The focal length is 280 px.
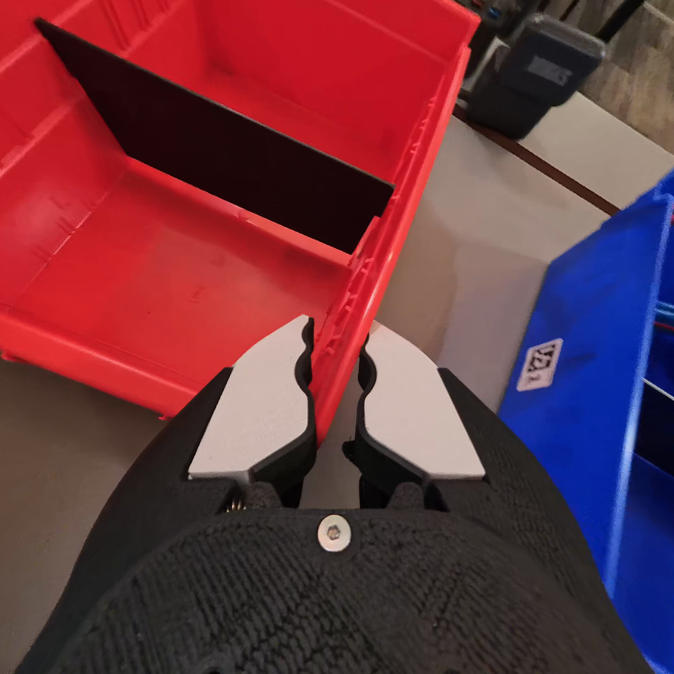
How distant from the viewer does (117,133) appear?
189 millimetres

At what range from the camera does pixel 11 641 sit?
13.8 cm

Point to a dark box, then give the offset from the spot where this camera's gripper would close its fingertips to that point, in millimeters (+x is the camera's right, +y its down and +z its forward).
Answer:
(529, 65), offset (172, -233, 107)

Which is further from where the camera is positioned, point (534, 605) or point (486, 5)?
point (486, 5)

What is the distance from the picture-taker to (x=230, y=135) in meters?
0.157

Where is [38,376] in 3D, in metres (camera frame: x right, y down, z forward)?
(-0.179, 0.024, 0.170)

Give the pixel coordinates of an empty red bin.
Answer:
[419,146]

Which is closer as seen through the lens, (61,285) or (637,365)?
(637,365)

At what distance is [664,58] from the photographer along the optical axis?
6.606ft

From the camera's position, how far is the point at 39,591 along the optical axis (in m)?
0.145

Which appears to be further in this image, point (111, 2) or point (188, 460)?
point (111, 2)

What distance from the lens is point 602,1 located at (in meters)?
2.055

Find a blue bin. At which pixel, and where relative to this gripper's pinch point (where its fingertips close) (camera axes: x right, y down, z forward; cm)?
(583, 401), offset (13.8, 4.4, 1.3)

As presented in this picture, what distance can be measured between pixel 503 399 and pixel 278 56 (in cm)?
33.7

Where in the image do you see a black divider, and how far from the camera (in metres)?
(218, 153), 0.172 metres

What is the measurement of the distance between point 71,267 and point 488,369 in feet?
1.038

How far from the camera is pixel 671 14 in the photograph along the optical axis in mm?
2235

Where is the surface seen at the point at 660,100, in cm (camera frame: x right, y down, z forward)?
(211.5, -154.8, 184.9)

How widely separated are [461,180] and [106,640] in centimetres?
36.0

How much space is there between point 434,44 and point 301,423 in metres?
0.265

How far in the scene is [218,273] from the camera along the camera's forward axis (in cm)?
20.5
